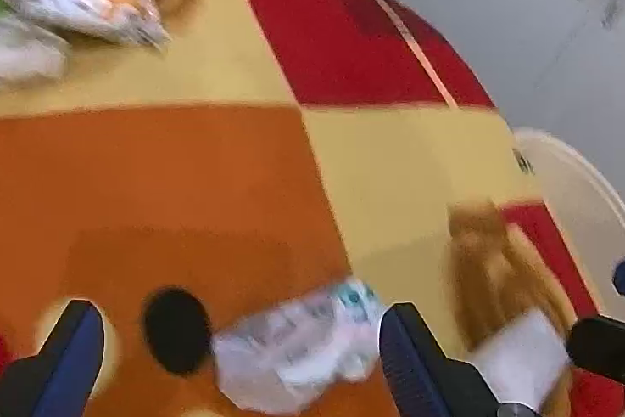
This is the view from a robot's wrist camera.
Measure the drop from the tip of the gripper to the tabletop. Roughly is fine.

around 7 cm

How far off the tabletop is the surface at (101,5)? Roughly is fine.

around 3 cm

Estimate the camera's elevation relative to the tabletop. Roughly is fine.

around 19 cm

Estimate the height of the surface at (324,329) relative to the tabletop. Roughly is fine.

around 4 cm

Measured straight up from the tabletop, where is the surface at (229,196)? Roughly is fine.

around 0 cm

